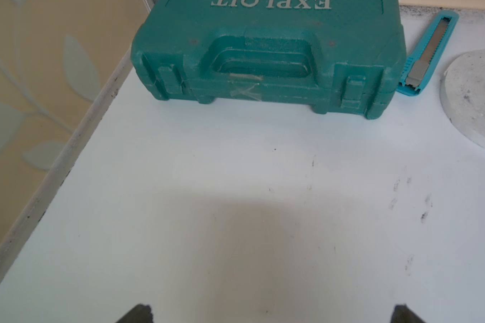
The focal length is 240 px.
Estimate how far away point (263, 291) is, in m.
0.174
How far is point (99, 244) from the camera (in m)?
0.198
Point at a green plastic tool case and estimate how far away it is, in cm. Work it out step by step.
Location: (269, 39)
Opposite edges: (132, 43), (404, 43)
Size in the image = 404 - 132 = 272 px
Physical size ~ 23.5 cm
Distance from the camera = focal length * physical size / size in the image = 240 * 23.5 / 272 = 20.7 cm
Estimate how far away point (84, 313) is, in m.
0.177
